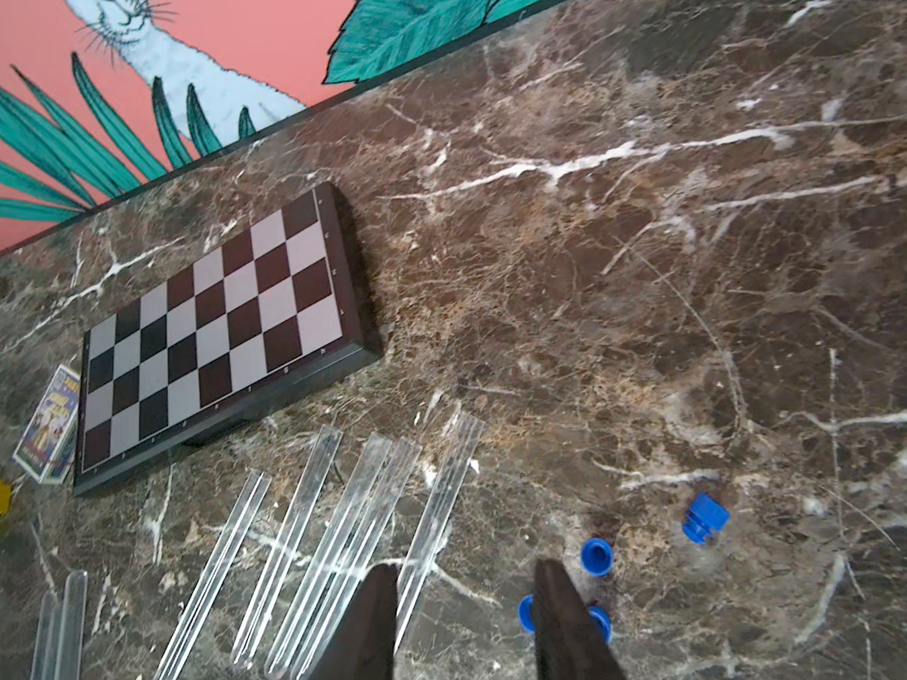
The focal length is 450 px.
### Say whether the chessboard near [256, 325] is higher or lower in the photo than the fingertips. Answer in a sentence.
In the photo, the chessboard near [256, 325] appears higher than the fingertips.

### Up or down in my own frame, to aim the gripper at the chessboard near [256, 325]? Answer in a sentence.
To aim directly at the chessboard near [256, 325], the end effector must shift, in its own frame, down.

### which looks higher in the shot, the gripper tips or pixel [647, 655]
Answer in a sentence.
In the shot, the gripper tips appear higher than pixel [647, 655].

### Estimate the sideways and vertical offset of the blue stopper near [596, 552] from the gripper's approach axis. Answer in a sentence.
The sideways and vertical offset from the gripper's axis to the blue stopper near [596, 552] is 0.069 metres right and 0.111 metres down.

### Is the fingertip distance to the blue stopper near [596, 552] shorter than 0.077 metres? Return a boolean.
false

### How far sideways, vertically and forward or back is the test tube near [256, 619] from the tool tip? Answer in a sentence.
You'd move 0.136 metres left, 0.209 metres down and 0.124 metres forward.

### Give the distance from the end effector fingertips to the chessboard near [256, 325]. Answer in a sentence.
I estimate 0.294 metres.

